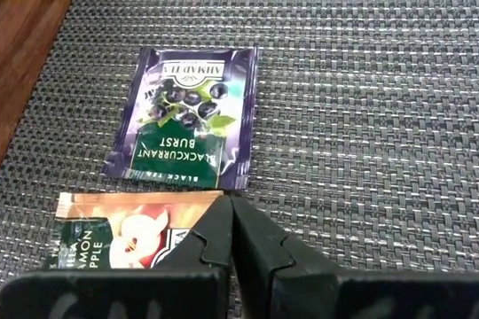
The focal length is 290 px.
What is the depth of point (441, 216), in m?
0.11
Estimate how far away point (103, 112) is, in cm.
15.0
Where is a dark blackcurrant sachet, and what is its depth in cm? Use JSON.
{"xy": [184, 141], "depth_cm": 13.4}
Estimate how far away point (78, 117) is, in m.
0.15
